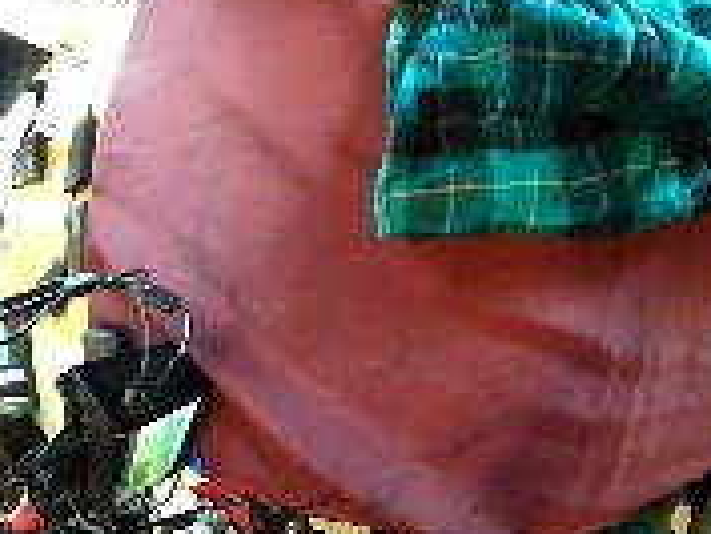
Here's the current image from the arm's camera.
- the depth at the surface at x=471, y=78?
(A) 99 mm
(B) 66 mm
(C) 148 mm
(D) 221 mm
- (C)
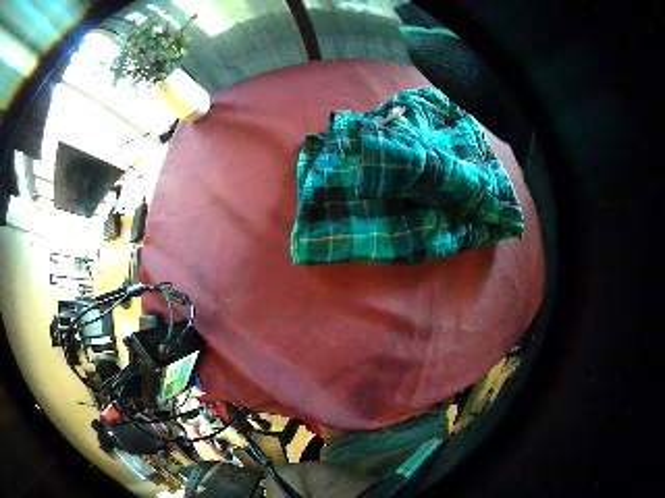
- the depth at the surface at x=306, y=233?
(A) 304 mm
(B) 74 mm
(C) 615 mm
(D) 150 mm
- (D)
